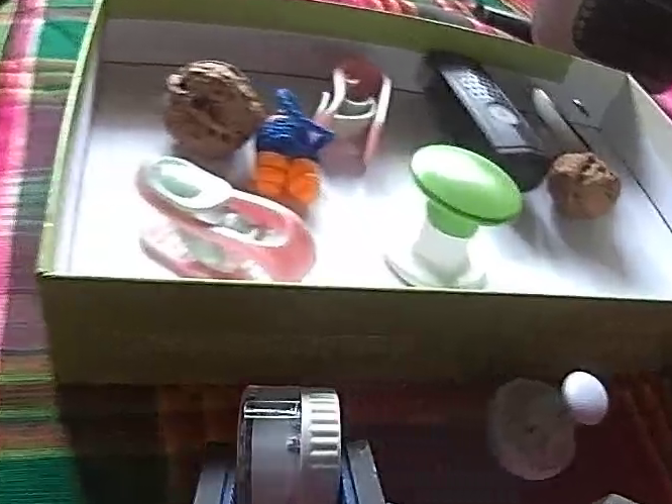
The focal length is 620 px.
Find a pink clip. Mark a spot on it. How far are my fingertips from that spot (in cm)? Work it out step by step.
Where the fingertips would meet: at (283, 463), depth ≈ 13.1 cm
Pink clip: at (226, 232), depth ≈ 14.5 cm
Ahead = object depth − fingertip depth = 14.5 − 13.1 = 1.4 cm
Right of the fingertips ≈ -1.3 cm
Down from the fingertips ≈ -5.1 cm
Straight-line distance = √(ahead² + right² + down²) = √(1.4² + (-1.3)² + (-5.1)²) = 5.4 cm
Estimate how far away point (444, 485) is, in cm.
13.9
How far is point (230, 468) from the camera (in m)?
0.110
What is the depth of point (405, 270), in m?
0.176
